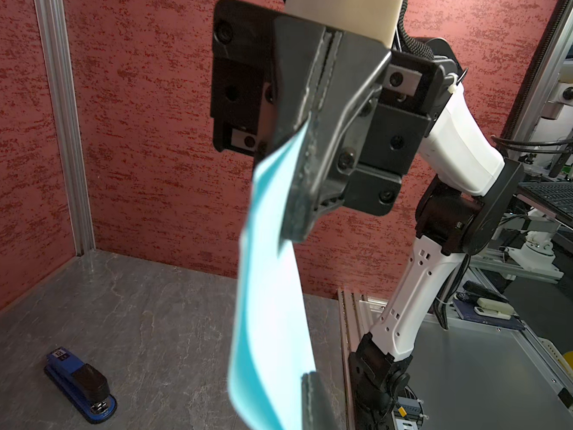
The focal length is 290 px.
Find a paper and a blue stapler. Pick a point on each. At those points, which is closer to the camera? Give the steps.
Paper: pixel (265, 403), depth ≈ 6.2 cm
Blue stapler: pixel (79, 380), depth ≈ 45.6 cm
Comparison: 6.2 < 45.6
Closer: paper
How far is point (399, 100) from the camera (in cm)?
13.6
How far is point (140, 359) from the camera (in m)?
0.560
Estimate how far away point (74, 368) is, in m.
0.473
